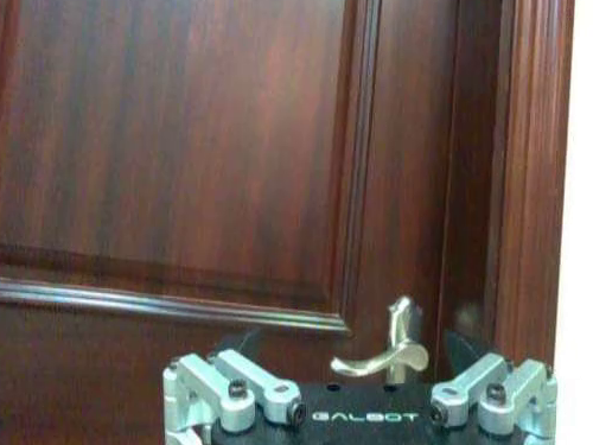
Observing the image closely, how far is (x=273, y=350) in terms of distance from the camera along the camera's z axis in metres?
0.466

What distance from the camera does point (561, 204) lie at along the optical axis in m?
0.385

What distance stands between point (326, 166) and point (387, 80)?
0.392 feet

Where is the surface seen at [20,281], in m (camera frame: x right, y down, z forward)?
(-0.293, 0.047, 0.441)

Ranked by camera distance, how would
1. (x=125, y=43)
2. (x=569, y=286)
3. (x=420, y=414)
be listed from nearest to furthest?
(x=420, y=414)
(x=569, y=286)
(x=125, y=43)

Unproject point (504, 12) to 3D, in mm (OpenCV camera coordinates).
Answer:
(237, -180, 411)

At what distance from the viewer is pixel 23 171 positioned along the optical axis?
44.2 centimetres

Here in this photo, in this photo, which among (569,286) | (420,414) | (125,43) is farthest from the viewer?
(125,43)

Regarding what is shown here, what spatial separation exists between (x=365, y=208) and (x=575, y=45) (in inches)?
11.33

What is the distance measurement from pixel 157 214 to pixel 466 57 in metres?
0.408

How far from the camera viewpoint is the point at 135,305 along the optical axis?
0.451 meters

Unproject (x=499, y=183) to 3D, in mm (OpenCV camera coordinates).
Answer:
(224, -32, 401)

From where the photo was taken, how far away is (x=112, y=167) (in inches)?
17.82

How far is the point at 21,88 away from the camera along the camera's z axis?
445mm

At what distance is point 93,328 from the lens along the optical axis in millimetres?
445

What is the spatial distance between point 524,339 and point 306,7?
15.22 inches

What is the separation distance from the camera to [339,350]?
18.67 inches

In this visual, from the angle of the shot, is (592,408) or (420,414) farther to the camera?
(592,408)

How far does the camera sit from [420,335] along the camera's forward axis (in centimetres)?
48.3

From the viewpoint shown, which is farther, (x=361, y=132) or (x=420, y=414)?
(x=361, y=132)

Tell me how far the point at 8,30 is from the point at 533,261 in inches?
23.44

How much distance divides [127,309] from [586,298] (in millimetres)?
525
